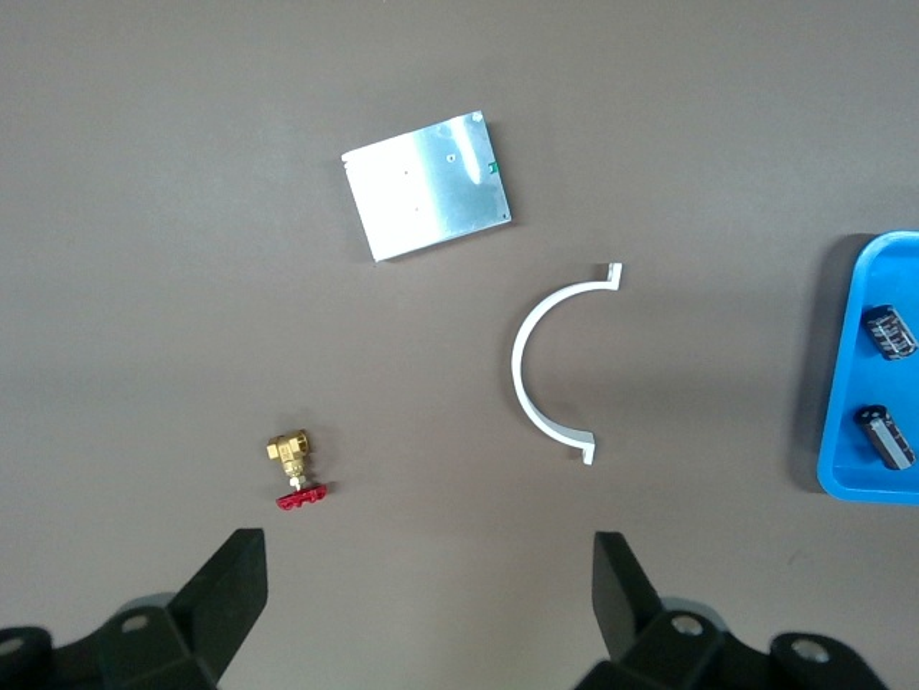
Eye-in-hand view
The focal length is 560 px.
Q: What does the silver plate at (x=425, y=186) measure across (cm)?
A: ~12.9 centimetres
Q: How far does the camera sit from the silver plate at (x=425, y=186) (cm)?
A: ~49.6 centimetres
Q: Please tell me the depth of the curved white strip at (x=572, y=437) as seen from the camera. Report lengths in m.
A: ~0.552 metres
